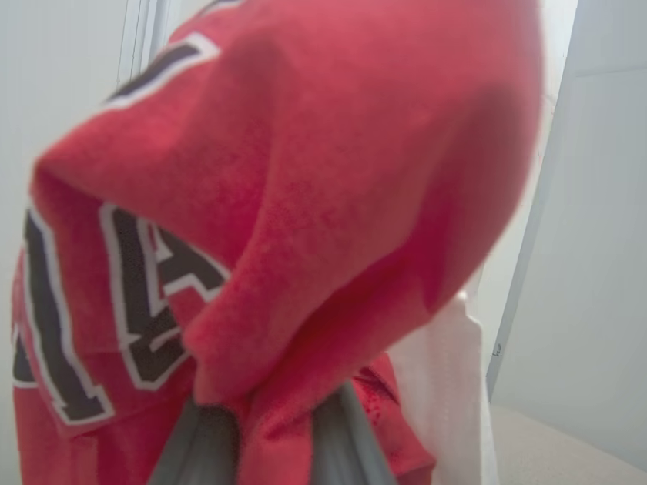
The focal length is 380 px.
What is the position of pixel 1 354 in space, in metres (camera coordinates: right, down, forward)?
(-0.464, 0.165, 0.488)

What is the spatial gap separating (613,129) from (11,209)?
1.00 meters

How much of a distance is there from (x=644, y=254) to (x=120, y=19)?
0.95 m

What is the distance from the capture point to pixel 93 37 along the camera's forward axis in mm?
474

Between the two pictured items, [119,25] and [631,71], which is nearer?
[119,25]

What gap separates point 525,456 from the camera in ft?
1.99

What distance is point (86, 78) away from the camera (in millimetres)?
487

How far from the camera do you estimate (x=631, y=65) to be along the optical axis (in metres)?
0.72

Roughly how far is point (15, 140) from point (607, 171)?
0.98 meters

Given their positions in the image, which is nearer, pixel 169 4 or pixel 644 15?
pixel 169 4

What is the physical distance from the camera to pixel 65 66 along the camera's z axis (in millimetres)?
465

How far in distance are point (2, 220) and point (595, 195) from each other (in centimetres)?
100.3

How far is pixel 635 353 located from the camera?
0.79 m

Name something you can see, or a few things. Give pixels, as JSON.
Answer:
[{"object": "red garment", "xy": [314, 150]}]

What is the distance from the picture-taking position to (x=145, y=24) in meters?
0.49

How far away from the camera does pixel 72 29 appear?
45.7cm

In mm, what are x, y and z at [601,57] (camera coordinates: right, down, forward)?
(512, -345, 760)
